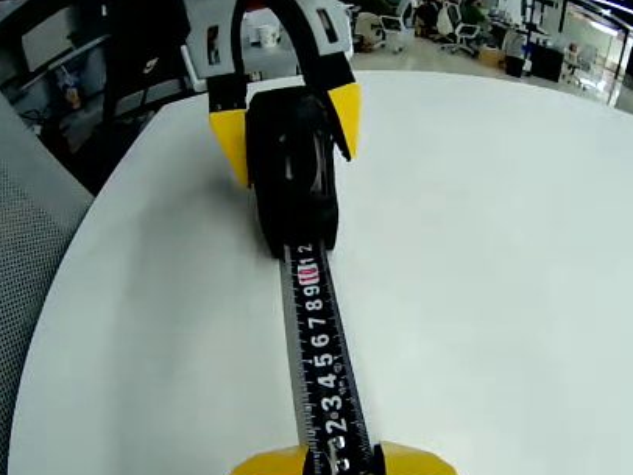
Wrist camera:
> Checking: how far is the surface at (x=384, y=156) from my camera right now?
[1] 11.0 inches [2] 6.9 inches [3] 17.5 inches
[1]
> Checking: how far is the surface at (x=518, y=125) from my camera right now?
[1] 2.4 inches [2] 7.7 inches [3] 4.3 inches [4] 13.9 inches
[4]
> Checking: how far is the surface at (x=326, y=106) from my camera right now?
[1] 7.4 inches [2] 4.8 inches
[1]
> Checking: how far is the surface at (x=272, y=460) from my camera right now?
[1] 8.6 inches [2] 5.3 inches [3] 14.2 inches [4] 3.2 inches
[4]
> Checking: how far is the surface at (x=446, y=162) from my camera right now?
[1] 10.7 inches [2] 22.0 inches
[1]
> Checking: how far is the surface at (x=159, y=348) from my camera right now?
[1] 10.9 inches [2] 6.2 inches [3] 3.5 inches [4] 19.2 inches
[2]
